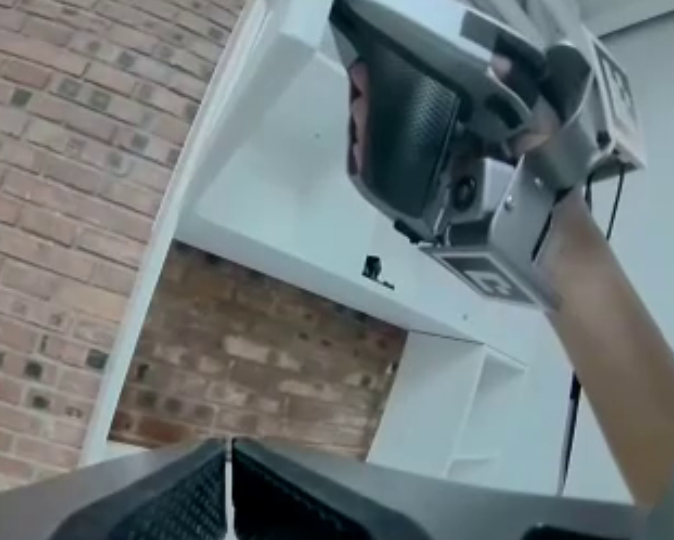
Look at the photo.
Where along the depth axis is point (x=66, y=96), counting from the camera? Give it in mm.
Looks like 483 millimetres.
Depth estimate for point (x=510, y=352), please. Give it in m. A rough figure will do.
0.86 metres or so.
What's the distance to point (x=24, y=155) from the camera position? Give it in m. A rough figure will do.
Approximately 0.44 metres.
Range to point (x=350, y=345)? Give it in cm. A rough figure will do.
It's 92 centimetres away.
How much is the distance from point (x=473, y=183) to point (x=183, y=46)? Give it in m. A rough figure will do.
Around 0.81 metres.
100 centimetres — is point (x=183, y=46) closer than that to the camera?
Yes.
